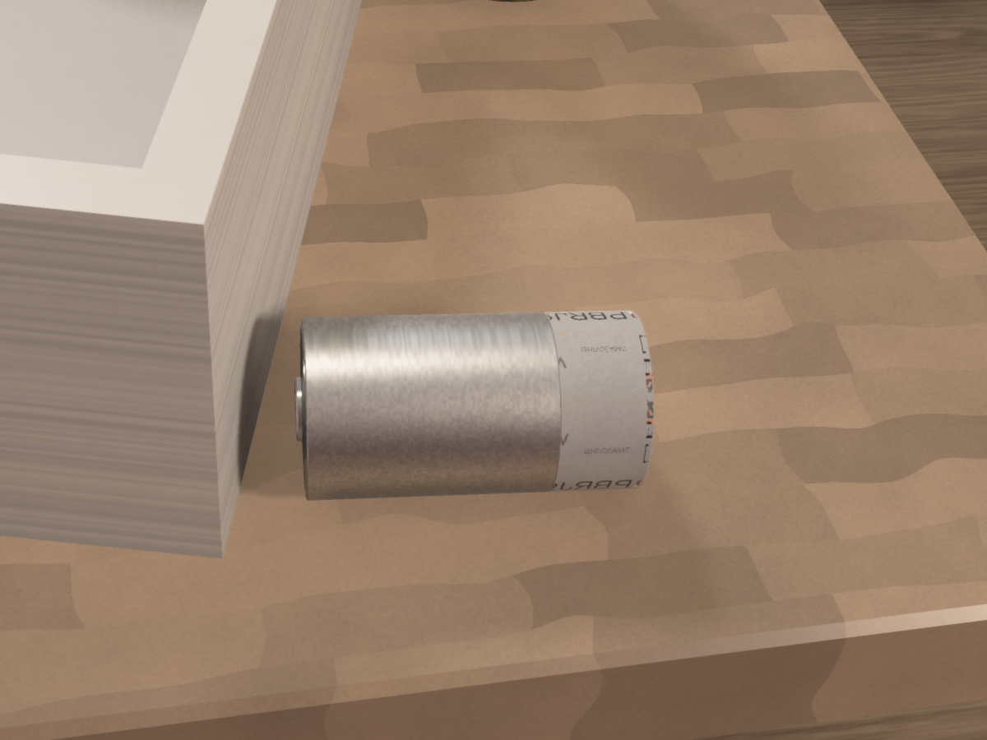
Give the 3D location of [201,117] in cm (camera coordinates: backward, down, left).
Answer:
(-25.4, -4.0, 4.6)

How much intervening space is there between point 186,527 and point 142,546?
10mm

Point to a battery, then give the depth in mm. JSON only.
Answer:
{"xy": [473, 404], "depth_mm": 279}

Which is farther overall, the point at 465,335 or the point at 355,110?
the point at 355,110

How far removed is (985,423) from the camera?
327mm

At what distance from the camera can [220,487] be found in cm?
27.5

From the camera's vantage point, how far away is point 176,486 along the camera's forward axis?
10.78 inches

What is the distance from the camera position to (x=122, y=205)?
9.31 inches

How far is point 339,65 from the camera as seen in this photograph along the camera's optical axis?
389 millimetres

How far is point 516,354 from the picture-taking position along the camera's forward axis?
283 millimetres

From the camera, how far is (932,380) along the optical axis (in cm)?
33.5

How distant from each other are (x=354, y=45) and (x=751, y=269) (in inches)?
4.82

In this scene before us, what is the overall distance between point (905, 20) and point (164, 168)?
164.3 cm

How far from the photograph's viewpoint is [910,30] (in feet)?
5.750

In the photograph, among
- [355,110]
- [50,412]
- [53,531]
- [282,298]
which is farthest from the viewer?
[355,110]

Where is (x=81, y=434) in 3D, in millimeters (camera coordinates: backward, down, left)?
(-267, 11, 68)

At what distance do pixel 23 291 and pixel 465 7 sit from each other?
0.210 meters

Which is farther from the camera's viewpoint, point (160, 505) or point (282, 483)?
point (282, 483)
